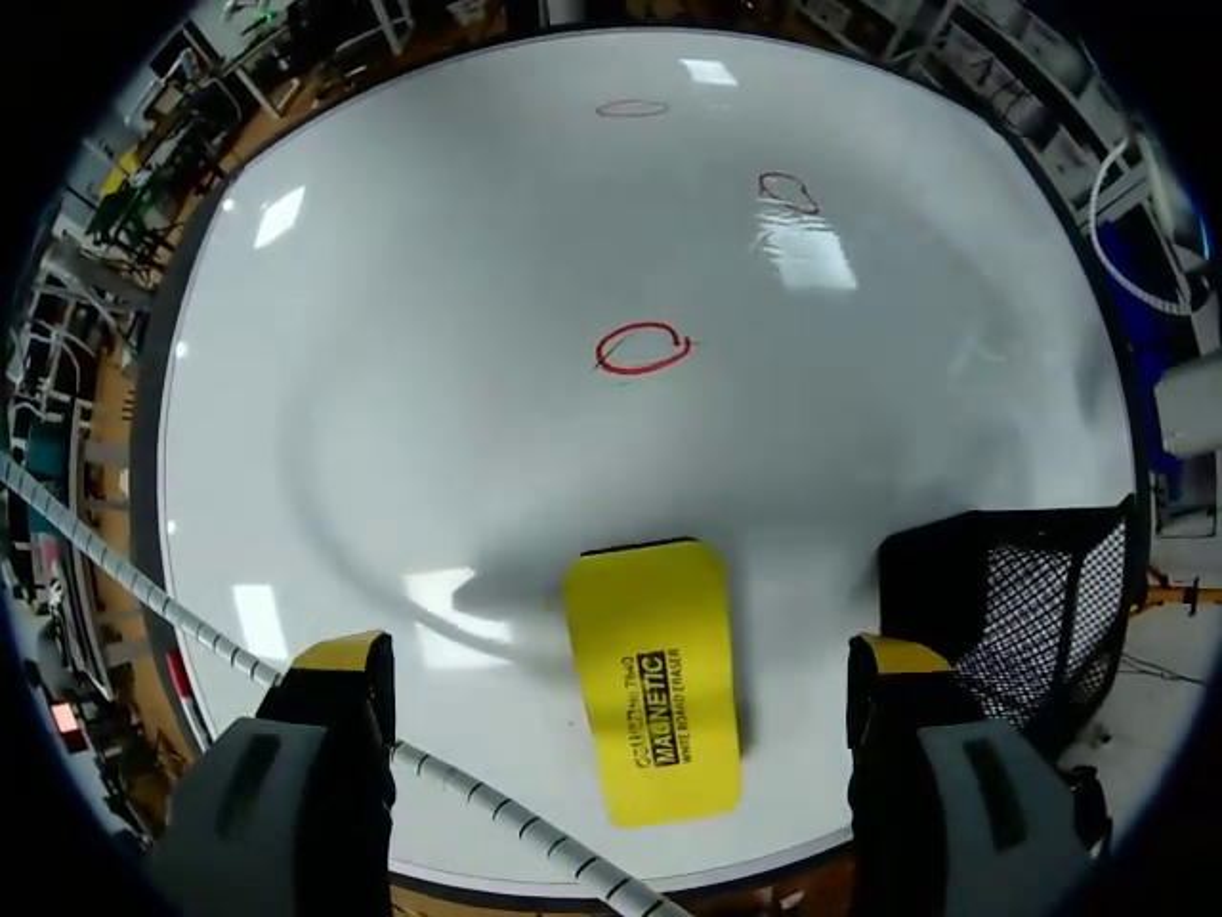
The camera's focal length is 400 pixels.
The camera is 14.4 cm above the table.
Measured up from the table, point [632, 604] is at 2.6 cm.
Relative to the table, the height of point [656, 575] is 2.6 cm.
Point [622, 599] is 2.6 cm above the table.
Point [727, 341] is 0.0 cm above the table.
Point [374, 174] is 0.0 cm above the table.
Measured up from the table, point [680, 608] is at 2.6 cm.
